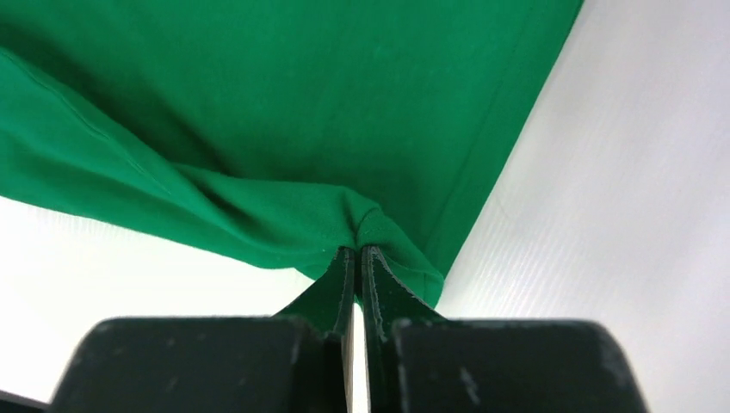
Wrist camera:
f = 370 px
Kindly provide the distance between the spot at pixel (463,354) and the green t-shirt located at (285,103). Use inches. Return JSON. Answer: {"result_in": 7.3}
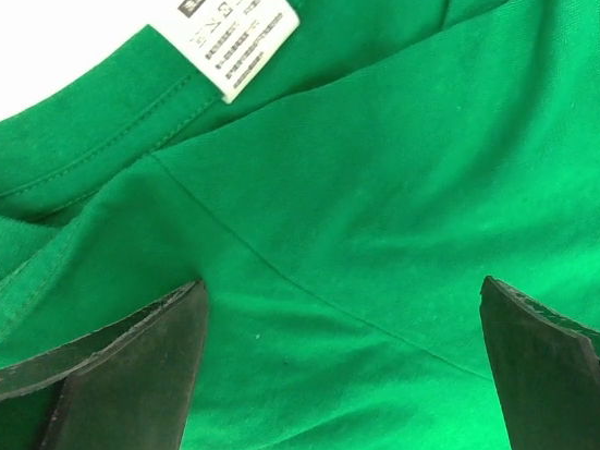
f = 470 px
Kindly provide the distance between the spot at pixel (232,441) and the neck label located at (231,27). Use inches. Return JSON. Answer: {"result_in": 5.3}
